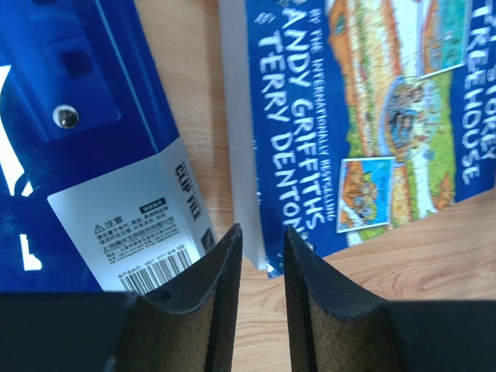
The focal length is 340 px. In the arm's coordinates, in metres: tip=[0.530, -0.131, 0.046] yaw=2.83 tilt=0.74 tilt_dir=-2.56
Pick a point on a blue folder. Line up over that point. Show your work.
Blue folder: pixel (22, 93)
Going straight down, the gripper lands at: (262, 231)
Error right in the image ≈ -0.079 m
Error up in the image ≈ 0.060 m
Image right, in the arm's axes = (cos(yaw), sin(yaw)) = (cos(2.83), sin(2.83)) = (-0.952, 0.307)
Image up, in the arm's axes = (-sin(yaw), cos(yaw)) = (-0.307, -0.952)
Move = error right * image right + error up * image up = -0.079 * (-0.952, 0.307) + 0.060 * (-0.307, -0.952) = (0.057, -0.081) m
Goal = tip + move = (0.530, -0.131) + (0.057, -0.081) = (0.587, -0.212) m
Distance to move = sqrt(0.057^2 + (-0.081)^2) = 0.099 m
Lined up before the move (within 0.02 m)? 0.099 >= 0.02, so no
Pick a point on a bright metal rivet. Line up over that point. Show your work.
Bright metal rivet: pixel (66, 116)
Going straight down, the gripper lands at: (262, 231)
Error right in the image ≈ -0.068 m
Error up in the image ≈ 0.052 m
Image right, in the arm's axes = (cos(yaw), sin(yaw)) = (cos(2.83), sin(2.83)) = (-0.952, 0.307)
Image up, in the arm's axes = (-sin(yaw), cos(yaw)) = (-0.307, -0.952)
Move = error right * image right + error up * image up = -0.068 * (-0.952, 0.307) + 0.052 * (-0.307, -0.952) = (0.049, -0.070) m
Goal = tip + move = (0.530, -0.131) + (0.049, -0.070) = (0.579, -0.201) m
Distance to move = sqrt(0.049^2 + (-0.070)^2) = 0.085 m
Lined up before the move (within 0.02 m)? 0.085 >= 0.02, so no
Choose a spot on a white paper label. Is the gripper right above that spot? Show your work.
White paper label: pixel (135, 233)
Going straight down, the gripper lands at: (262, 231)
Error right in the image ≈ -0.051 m
Error up in the image ≈ 0.004 m
Image right, in the arm's axes = (cos(yaw), sin(yaw)) = (cos(2.83), sin(2.83)) = (-0.952, 0.307)
Image up, in the arm's axes = (-sin(yaw), cos(yaw)) = (-0.307, -0.952)
Move = error right * image right + error up * image up = -0.051 * (-0.952, 0.307) + 0.004 * (-0.307, -0.952) = (0.047, -0.019) m
Goal = tip + move = (0.530, -0.131) + (0.047, -0.019) = (0.577, -0.150) m
Distance to move = sqrt(0.047^2 + (-0.019)^2) = 0.051 m
Lined up (within 0.02 m)? 0.051 >= 0.02, so no
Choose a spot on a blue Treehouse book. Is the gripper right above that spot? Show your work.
Blue Treehouse book: pixel (387, 116)
Going straight down, the gripper lands at: (262, 231)
Error right in the image ≈ 0.074 m
Error up in the image ≈ 0.047 m
Image right, in the arm's axes = (cos(yaw), sin(yaw)) = (cos(2.83), sin(2.83)) = (-0.952, 0.307)
Image up, in the arm's axes = (-sin(yaw), cos(yaw)) = (-0.307, -0.952)
Move = error right * image right + error up * image up = 0.074 * (-0.952, 0.307) + 0.047 * (-0.307, -0.952) = (-0.085, -0.022) m
Goal = tip + move = (0.530, -0.131) + (-0.085, -0.022) = (0.445, -0.153) m
Distance to move = sqrt((-0.085)^2 + (-0.022)^2) = 0.088 m
Lined up (within 0.02 m)? 0.088 >= 0.02, so no
